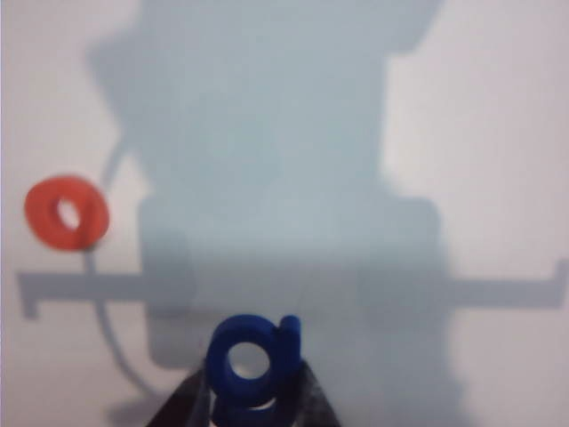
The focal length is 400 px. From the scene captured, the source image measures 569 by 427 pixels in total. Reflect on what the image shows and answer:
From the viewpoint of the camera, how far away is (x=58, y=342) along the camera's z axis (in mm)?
144

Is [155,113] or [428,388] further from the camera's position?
[428,388]

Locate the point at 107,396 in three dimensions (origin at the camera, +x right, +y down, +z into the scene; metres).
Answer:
(-0.067, 0.068, 0.149)

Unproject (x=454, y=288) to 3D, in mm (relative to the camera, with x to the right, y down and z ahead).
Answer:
(55, 26, 136)

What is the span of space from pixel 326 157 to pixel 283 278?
43 mm

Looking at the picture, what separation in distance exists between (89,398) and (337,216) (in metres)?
0.113

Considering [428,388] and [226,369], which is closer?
[226,369]

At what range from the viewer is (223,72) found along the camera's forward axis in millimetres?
119

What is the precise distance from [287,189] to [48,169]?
2.95 inches

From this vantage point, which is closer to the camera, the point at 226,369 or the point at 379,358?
the point at 226,369

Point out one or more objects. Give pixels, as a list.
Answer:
- orange ring [67,214]

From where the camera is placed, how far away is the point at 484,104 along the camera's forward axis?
120 millimetres

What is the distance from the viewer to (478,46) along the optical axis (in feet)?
0.380

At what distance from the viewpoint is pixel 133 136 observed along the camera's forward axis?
124 mm

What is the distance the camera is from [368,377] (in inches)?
5.73

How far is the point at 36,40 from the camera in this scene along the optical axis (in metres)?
0.117

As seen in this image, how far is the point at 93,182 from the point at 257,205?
52 millimetres

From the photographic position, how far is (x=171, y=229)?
13.2cm
